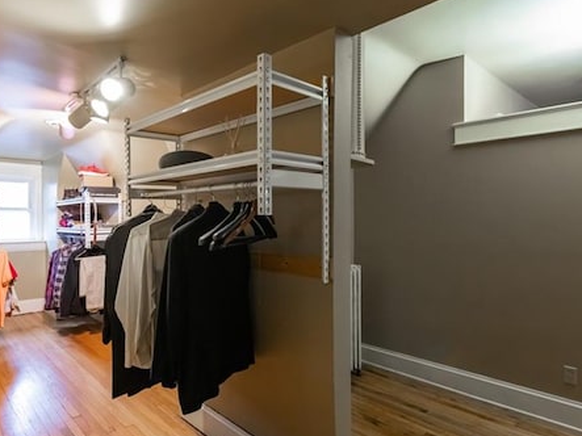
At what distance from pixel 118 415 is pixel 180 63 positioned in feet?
7.79

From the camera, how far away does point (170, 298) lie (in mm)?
1573

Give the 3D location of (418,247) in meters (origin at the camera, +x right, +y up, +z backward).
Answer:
(1.05, -0.24, -3.35)

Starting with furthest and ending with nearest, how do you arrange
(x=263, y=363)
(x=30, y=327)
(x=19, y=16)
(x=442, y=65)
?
(x=30, y=327), (x=442, y=65), (x=263, y=363), (x=19, y=16)

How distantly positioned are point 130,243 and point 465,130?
101 inches

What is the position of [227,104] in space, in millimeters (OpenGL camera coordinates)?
(-354, 628, -2098)

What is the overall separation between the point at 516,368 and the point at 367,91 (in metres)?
2.26

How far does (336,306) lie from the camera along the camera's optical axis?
1.81 meters

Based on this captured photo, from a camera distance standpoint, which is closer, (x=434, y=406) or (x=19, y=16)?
(x=19, y=16)

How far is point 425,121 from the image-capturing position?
3279 millimetres

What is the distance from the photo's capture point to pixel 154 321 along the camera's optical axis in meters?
1.72

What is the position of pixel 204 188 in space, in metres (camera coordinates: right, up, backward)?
(-0.46, 0.15, -1.97)

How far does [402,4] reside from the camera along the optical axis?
1595mm

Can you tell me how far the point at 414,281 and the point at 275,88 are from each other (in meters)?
2.21

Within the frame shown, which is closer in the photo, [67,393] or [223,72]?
[223,72]

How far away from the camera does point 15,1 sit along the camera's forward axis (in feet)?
4.66

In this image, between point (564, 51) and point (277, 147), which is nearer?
point (277, 147)

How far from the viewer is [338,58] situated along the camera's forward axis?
70.0 inches

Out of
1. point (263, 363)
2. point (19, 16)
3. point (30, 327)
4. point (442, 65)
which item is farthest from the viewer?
point (30, 327)

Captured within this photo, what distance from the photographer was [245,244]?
186cm

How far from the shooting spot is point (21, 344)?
12.9 ft

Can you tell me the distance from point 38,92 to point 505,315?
3614 mm

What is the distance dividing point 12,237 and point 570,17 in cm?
662
